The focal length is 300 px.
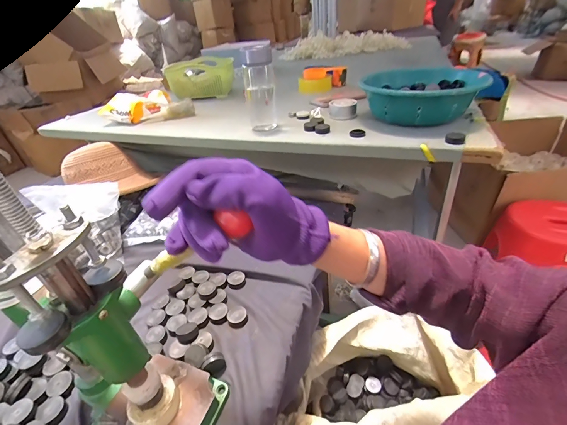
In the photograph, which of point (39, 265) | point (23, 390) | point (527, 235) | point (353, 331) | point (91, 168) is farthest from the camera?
point (527, 235)

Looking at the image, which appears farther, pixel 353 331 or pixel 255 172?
pixel 353 331

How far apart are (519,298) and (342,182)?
579mm

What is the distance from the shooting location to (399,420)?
461 mm

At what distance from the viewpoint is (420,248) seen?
0.998 ft

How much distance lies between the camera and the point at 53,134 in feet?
2.90

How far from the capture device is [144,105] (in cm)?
87.2

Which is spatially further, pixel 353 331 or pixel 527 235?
pixel 527 235

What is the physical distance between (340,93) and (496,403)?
97.6 centimetres

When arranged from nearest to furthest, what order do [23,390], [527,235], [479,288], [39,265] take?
[39,265] < [479,288] < [23,390] < [527,235]

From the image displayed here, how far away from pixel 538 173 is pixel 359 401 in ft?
3.30

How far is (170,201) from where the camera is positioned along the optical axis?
213 millimetres

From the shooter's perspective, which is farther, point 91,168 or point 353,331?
point 91,168

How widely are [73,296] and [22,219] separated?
7.9 centimetres

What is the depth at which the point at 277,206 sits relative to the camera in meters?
0.22

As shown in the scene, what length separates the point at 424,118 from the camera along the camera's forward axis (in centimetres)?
60.3

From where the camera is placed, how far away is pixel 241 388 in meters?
0.40

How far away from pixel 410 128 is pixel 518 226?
68.5cm

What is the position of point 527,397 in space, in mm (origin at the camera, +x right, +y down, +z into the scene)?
(184, 139, 223)

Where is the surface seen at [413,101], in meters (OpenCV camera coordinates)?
(0.251, -0.214, 0.574)

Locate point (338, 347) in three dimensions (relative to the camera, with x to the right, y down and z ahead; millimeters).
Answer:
(121, 298, 654)

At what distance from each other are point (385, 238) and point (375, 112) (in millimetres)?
478

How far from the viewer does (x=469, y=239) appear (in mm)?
1412
